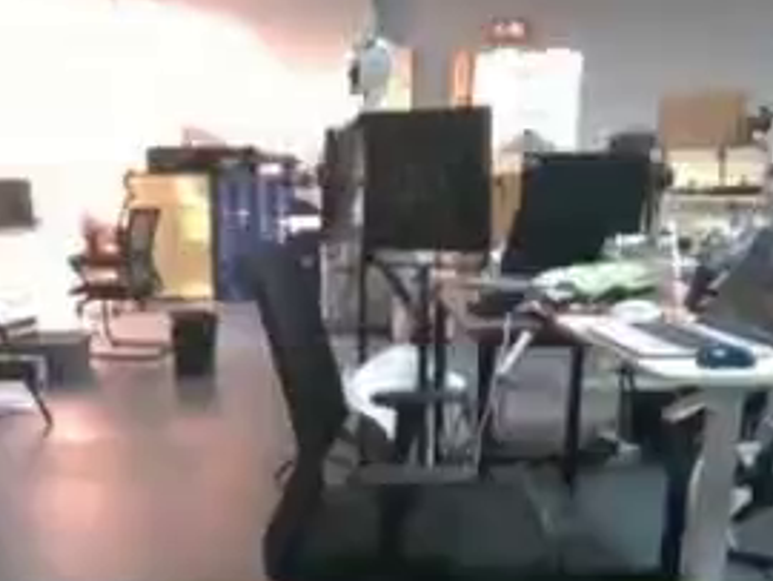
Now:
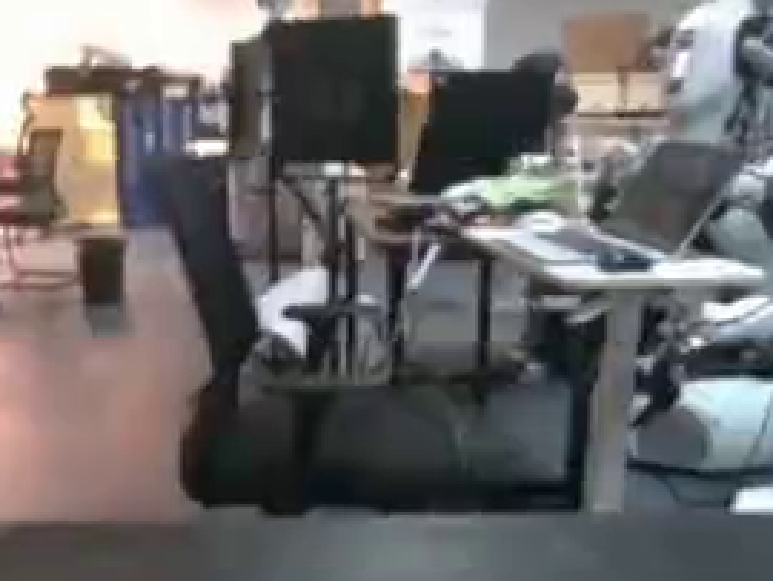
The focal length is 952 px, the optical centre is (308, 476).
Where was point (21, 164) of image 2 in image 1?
[120, 239]
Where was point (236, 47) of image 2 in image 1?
[330, 134]
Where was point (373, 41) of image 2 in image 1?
[465, 132]
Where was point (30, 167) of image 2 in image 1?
[128, 242]
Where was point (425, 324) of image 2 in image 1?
[514, 401]
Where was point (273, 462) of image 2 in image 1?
[358, 552]
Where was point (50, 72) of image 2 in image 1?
[151, 152]
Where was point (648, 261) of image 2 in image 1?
[751, 357]
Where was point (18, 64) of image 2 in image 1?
[122, 141]
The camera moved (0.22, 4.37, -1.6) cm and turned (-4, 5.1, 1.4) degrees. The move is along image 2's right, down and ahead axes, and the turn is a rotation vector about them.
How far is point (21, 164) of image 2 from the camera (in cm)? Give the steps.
Match in image 1: (120, 239)
Lens distortion: small
With the camera's turn undone = (120, 239) rotated by (4, -5.1, -1.4) degrees = (18, 167)
Shift in x = 18 − 21 = -3 px, too small to triangulate
Depth by eye ≈ 630.8 cm
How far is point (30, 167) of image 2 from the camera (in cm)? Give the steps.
Match in image 1: (128, 242)
Lens distortion: small
With the camera's turn undone = (128, 242) rotated by (4, -5.1, -1.4) degrees = (27, 170)
Shift in x = 27 − 30 = -3 px, too small to triangulate
Depth by eye ≈ 633.5 cm
